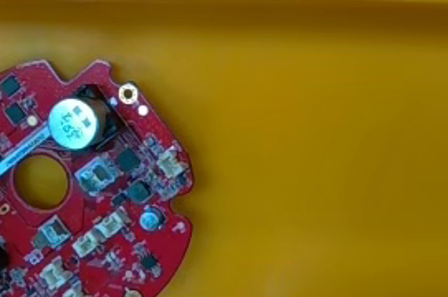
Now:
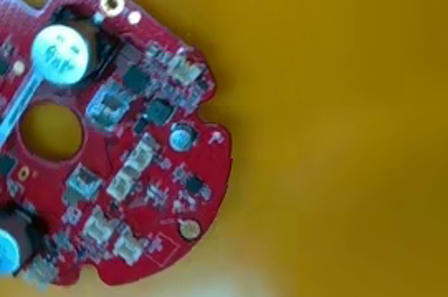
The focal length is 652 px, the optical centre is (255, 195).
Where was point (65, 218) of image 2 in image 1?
[27, 258]
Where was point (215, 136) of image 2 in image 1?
[179, 225]
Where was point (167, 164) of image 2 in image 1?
[131, 237]
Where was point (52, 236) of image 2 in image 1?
[9, 270]
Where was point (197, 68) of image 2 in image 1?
[181, 166]
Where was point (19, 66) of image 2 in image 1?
[32, 120]
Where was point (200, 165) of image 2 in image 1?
[159, 247]
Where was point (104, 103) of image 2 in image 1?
[95, 171]
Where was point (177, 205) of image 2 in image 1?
[128, 275]
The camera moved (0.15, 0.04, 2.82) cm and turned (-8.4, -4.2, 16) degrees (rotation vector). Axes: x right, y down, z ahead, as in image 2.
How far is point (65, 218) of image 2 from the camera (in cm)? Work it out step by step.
Same point in image 1: (27, 258)
Lens distortion: small
Corrected for the turn = (27, 258) rotated by (8.4, 4.2, -16) degrees = (93, 215)
Disparity in x = 93 − 65 = 28 px
Pixels from centre = 93 − 255 = -162 px
Depth = (focal length × move right − pixels from centre × move ahead) / disparity = (652 × 0.15 − (-162) × 2.82) / 28 = (97.8 − (-456.84)) / 28 = 554.64 / 28 = 19.8 cm
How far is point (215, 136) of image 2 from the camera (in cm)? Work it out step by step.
Same point in image 1: (179, 225)
Lens distortion: small
Corrected for the turn = (179, 225) rotated by (8.4, 4.2, -16) degrees = (224, 144)
Disparity in x = 224 − 215 = 9 px, too small to triangulate
Depth ≈ 18.8 cm
